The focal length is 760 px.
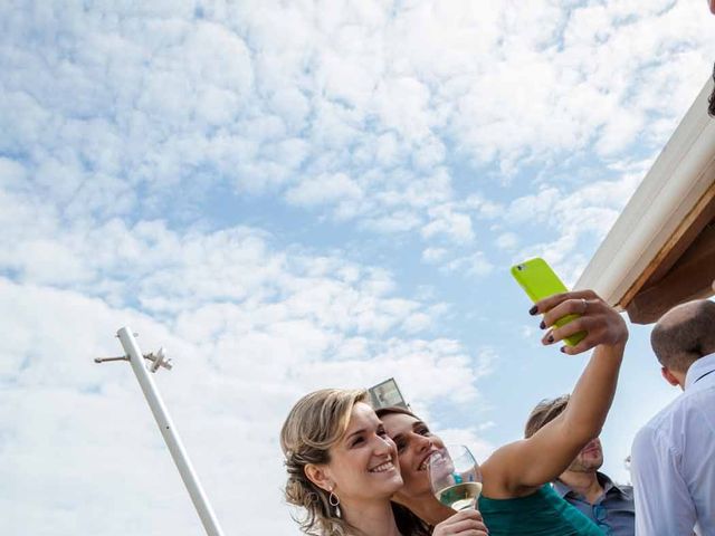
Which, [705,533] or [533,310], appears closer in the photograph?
[533,310]

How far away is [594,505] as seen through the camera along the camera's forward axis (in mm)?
4543

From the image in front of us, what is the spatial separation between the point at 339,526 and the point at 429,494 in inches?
15.1

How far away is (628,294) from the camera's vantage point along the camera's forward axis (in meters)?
4.23

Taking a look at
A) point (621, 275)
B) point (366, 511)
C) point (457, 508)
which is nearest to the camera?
point (457, 508)

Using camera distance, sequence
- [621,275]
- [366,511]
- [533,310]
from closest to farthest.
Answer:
[533,310]
[366,511]
[621,275]

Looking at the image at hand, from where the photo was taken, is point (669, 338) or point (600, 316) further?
point (669, 338)

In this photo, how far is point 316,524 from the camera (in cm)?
313

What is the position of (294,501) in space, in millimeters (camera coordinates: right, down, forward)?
(-264, 978, 3189)

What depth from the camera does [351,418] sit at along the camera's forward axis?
9.81 ft

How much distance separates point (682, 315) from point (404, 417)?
1.25 metres

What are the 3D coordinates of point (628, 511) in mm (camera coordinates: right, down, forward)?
(1606, 1447, 4527)

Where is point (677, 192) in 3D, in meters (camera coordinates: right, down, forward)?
(1.41, -0.33, 3.37)

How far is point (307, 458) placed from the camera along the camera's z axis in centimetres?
305

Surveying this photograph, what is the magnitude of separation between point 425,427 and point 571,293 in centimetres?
125

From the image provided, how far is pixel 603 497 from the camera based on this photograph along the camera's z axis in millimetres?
4562

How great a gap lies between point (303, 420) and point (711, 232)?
7.92ft

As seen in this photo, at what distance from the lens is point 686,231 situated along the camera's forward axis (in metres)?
3.67

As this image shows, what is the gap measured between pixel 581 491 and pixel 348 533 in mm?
2141

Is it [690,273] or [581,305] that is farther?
[690,273]

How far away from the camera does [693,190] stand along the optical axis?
3342 mm

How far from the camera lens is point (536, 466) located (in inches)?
104

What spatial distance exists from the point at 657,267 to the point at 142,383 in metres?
7.86
